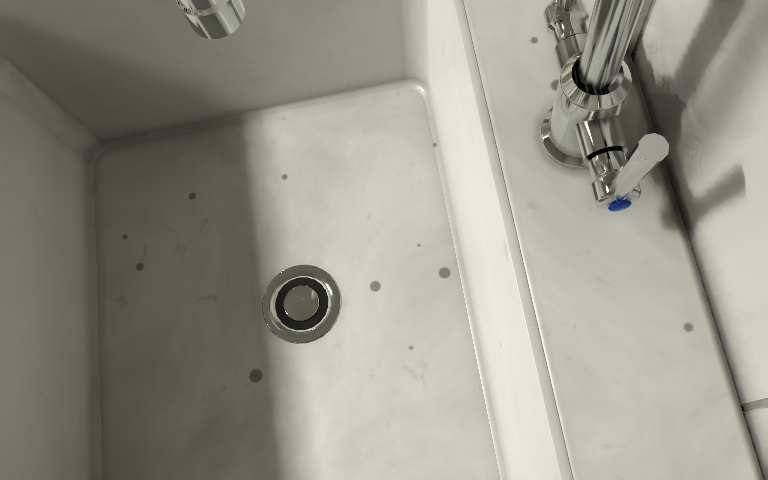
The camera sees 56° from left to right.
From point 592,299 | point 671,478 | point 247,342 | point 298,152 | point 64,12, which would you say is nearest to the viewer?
point 671,478

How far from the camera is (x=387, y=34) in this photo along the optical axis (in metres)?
0.80

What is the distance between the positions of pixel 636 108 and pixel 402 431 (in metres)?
0.42

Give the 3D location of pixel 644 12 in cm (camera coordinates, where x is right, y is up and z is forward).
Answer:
(17.4, 15.2, 47.9)

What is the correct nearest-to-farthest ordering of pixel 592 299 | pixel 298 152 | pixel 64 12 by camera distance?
pixel 592 299 → pixel 64 12 → pixel 298 152

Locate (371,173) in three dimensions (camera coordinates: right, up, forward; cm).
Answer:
(-1.5, 7.9, 85.2)

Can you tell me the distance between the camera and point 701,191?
440 mm

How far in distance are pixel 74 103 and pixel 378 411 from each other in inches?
19.37

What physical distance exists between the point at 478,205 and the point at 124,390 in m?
0.47

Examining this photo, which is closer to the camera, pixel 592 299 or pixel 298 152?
pixel 592 299

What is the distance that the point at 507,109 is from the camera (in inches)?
20.28

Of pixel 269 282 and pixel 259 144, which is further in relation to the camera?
pixel 259 144

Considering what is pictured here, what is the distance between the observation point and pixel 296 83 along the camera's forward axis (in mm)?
854

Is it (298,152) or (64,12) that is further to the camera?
(298,152)

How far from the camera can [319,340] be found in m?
0.80

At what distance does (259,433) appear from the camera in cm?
77.4

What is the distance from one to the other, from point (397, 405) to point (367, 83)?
0.39 m

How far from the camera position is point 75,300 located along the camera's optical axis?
0.81 metres

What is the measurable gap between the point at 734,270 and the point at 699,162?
0.225 feet

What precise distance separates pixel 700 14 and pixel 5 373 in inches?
25.49

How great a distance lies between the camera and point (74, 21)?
0.71m

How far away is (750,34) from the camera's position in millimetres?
343

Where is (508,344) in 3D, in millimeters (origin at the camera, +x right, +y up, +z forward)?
(97, -82, 561)
